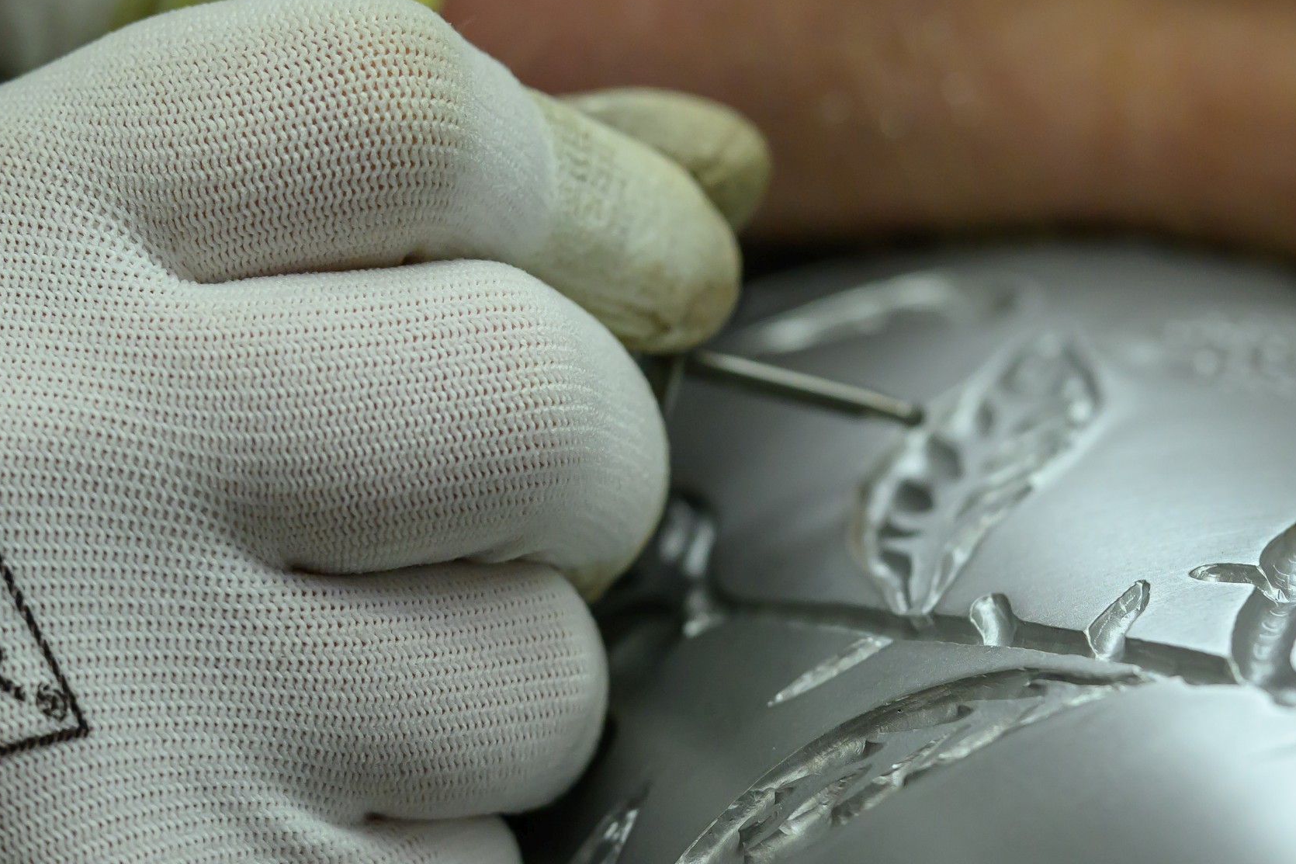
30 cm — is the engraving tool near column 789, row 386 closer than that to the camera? yes
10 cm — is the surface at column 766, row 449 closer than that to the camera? no
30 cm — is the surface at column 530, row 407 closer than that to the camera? yes
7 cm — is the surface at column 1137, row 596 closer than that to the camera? no
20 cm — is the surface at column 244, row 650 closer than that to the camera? yes
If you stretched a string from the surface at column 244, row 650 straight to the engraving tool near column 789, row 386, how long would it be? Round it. 0.06 m or so.
